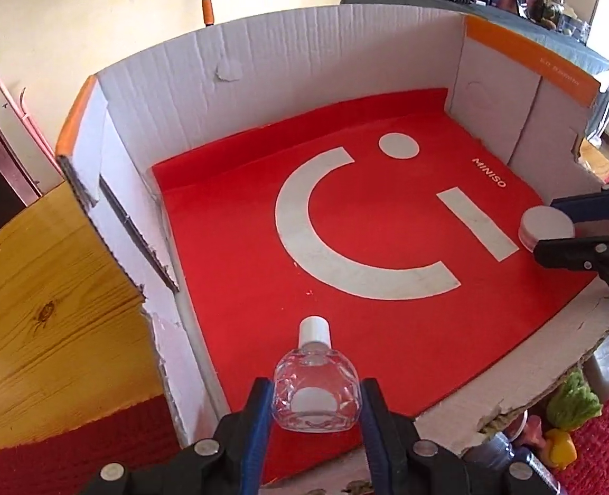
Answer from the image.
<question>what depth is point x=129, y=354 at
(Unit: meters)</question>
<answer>About 0.156 meters.</answer>
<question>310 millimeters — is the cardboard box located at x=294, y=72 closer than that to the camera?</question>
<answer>Yes</answer>
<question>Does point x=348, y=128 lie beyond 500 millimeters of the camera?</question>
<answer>No</answer>
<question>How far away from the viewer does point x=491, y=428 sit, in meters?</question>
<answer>I'd say 0.087 meters.</answer>
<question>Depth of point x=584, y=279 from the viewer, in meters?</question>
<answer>About 0.153 meters.</answer>
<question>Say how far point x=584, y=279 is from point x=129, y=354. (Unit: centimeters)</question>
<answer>I'd say 28.6 centimeters.</answer>
